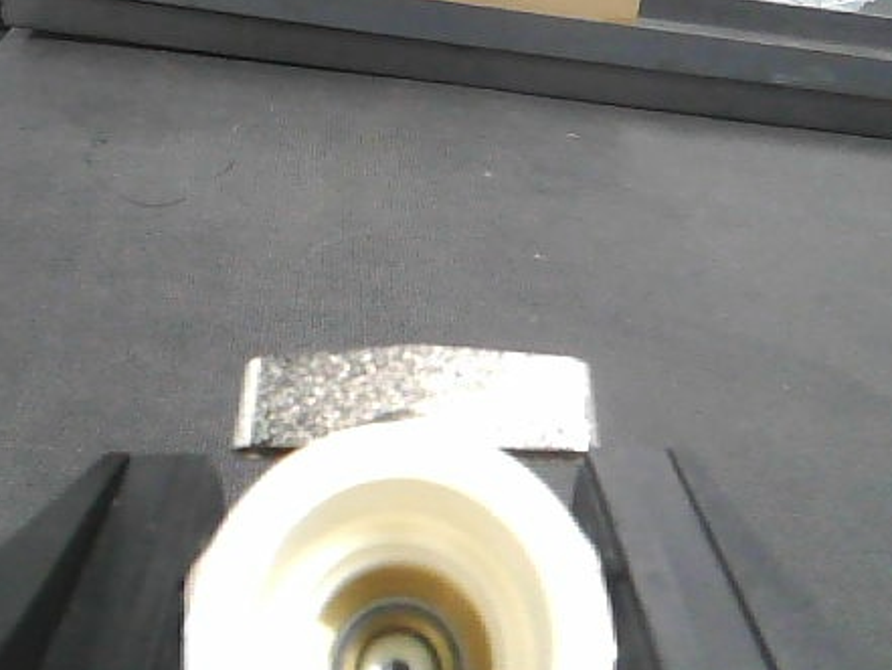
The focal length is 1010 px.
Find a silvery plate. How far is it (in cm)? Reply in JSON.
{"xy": [415, 401], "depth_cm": 13.0}
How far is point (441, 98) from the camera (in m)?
0.92
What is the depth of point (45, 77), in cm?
82.8
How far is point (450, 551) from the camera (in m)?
0.10
